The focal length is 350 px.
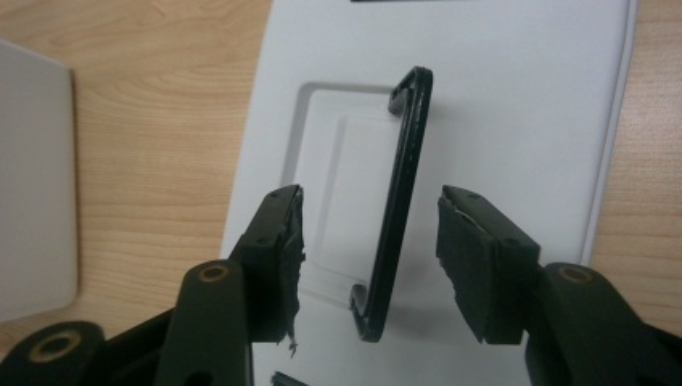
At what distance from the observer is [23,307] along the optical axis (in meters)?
0.26

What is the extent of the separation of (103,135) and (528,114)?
318mm

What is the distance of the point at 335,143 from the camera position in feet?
0.61

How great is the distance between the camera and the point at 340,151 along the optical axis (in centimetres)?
18.4

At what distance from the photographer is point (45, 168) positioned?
280 millimetres

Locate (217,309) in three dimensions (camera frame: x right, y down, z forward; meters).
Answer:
(-0.021, 0.020, 0.060)

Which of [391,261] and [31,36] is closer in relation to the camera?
[391,261]

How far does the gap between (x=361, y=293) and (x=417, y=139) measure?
0.08 m

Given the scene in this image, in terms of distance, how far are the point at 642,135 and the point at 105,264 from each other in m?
0.36

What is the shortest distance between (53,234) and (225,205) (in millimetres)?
156

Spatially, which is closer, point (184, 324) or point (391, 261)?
point (184, 324)

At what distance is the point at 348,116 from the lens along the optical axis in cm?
18.4

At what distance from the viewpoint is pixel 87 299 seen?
29.2 centimetres

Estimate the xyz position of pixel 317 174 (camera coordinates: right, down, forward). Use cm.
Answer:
(-1.2, -1.0, 18.9)

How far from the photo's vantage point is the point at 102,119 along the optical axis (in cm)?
29.8

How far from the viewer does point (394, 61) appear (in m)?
0.17

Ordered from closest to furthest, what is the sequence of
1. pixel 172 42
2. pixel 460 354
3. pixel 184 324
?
pixel 184 324 → pixel 460 354 → pixel 172 42
